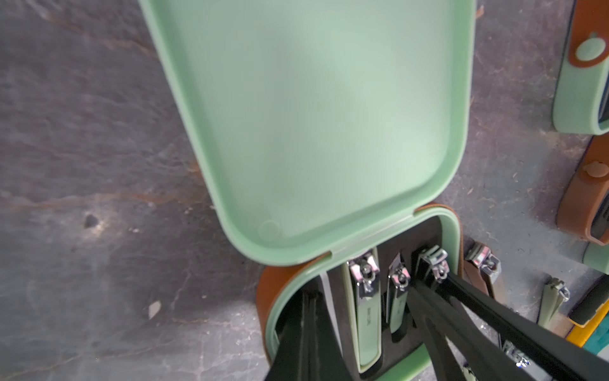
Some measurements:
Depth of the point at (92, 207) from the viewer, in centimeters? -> 6.5 centimetres
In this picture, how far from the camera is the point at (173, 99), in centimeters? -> 6.6 centimetres
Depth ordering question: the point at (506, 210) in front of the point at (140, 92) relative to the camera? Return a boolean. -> false
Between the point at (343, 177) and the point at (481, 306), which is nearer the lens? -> the point at (343, 177)
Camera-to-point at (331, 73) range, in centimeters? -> 7.2 centimetres
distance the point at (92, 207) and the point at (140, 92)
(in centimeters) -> 3.6 centimetres
